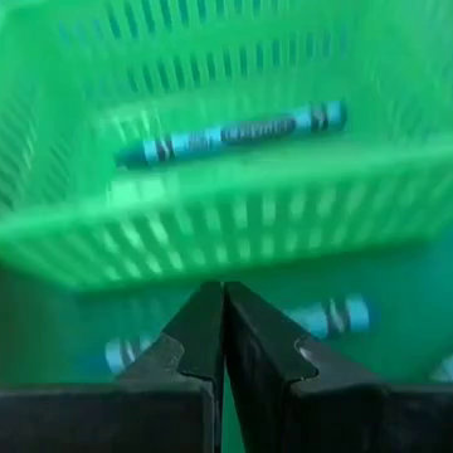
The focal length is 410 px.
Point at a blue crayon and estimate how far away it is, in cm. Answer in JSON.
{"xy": [312, 118], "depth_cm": 16.7}
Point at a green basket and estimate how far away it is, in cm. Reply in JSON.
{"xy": [106, 74], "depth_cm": 17.9}
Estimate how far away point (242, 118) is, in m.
0.18
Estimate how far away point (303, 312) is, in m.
0.12
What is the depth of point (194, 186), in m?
0.10
